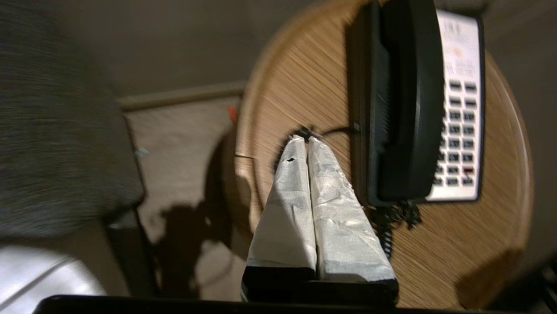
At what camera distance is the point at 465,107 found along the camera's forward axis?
310mm

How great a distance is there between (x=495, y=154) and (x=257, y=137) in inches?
12.88

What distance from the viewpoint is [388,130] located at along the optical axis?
0.273m

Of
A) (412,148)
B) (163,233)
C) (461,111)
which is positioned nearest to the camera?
(412,148)

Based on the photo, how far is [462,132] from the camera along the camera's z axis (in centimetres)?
30.9

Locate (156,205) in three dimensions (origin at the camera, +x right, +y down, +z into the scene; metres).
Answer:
(-0.347, 0.126, 0.792)

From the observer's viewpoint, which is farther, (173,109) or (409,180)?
(173,109)

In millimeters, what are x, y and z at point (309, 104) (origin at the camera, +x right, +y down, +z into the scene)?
(32, -61, 313)

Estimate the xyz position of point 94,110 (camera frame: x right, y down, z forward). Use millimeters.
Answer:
(-255, -68, 385)

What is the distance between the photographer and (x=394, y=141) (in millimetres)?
268

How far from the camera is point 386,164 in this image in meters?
0.271

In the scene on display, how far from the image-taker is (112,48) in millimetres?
433

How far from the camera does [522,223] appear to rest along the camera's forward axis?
374mm

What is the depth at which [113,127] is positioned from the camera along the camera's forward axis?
1.573 ft

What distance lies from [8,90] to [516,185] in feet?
1.811

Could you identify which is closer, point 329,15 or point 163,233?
point 329,15

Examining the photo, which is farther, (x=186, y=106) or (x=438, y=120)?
(x=186, y=106)

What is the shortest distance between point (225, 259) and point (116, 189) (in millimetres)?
504

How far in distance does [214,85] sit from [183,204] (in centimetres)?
34.9

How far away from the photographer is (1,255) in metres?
0.150

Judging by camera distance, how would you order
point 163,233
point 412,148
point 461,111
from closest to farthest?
point 412,148, point 461,111, point 163,233

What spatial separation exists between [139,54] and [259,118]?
315 mm

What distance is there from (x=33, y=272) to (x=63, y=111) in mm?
169
